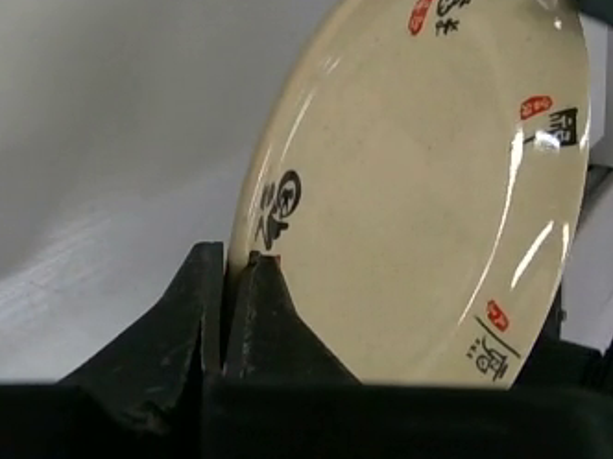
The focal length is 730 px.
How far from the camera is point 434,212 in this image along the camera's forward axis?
211mm

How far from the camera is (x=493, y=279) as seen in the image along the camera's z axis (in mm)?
239

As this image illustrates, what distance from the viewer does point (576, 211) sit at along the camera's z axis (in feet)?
0.796

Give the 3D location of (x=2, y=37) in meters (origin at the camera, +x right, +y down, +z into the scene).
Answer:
(-0.093, -0.059, 0.214)

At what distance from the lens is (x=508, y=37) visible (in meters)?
0.201

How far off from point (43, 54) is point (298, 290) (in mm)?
121

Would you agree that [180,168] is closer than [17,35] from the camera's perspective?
No

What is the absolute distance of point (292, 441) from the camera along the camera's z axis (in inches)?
1.30

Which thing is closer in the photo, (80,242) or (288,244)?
(288,244)

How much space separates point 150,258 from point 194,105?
6.3 centimetres

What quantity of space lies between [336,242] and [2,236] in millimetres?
114

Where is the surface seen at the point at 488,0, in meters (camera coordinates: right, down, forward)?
(0.047, -0.059, 0.186)

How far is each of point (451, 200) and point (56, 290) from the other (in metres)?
0.136

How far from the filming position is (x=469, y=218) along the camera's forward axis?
22.4 centimetres

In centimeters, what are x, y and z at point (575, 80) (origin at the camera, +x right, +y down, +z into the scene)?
(8.2, -4.6, 22.2)

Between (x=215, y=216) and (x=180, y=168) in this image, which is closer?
(x=180, y=168)

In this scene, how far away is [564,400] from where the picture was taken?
0.116ft

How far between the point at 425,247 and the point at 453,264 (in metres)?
0.018

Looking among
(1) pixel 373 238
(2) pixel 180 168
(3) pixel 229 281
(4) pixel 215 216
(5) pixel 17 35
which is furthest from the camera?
(4) pixel 215 216

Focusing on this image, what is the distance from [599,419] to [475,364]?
8.19 inches

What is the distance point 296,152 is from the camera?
15.7 cm

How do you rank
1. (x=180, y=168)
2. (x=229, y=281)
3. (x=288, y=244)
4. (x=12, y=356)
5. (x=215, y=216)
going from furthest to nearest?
(x=215, y=216) > (x=180, y=168) > (x=12, y=356) > (x=288, y=244) > (x=229, y=281)

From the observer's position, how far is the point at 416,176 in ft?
0.651
